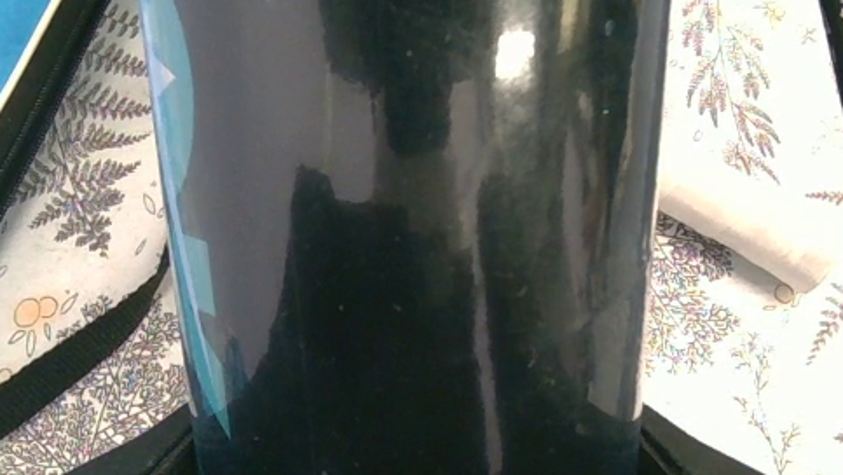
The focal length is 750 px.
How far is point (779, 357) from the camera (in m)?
0.277
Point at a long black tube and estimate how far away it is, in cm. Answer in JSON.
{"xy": [414, 14], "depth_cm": 6.8}
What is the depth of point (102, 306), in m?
0.280
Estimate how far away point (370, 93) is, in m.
0.070
